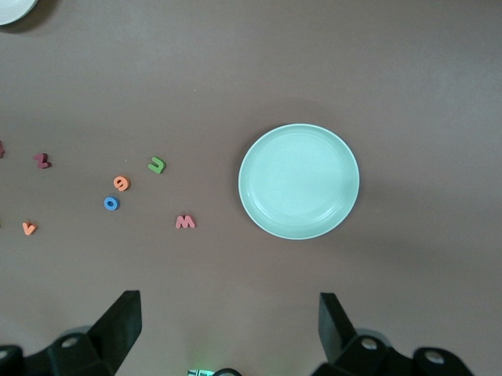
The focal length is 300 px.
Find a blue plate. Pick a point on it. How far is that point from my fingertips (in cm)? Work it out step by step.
Where the fingertips would meet: pixel (232, 299), depth ≈ 16.4 cm
Blue plate: pixel (299, 174), depth ≈ 51.5 cm
Forward = object depth − fingertip depth = 51.5 − 16.4 = 35.1 cm
Right of the fingertips ≈ 8.9 cm
Down from the fingertips ≈ -8.5 cm
Distance = √(forward² + right² + down²) = √(35.1² + 8.9² + (-8.5)²) = 37.2 cm
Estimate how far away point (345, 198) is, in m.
0.51
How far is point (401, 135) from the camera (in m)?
0.49
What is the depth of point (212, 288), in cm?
59.9
